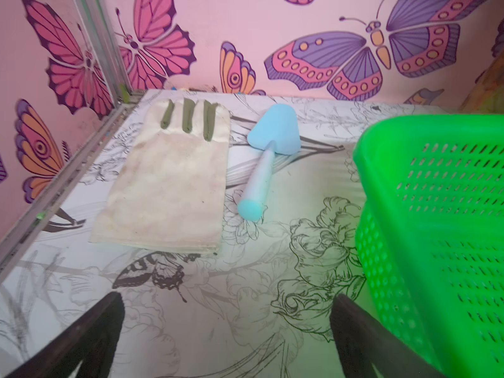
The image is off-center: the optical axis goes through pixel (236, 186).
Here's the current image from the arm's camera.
<question>How far and in which direction is the green zip strip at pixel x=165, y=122 from the gripper's fingertips? Give it as x, y, z in mm using camera axes x right, y up, z backward.</question>
<answer>(-93, 137, -219)</answer>
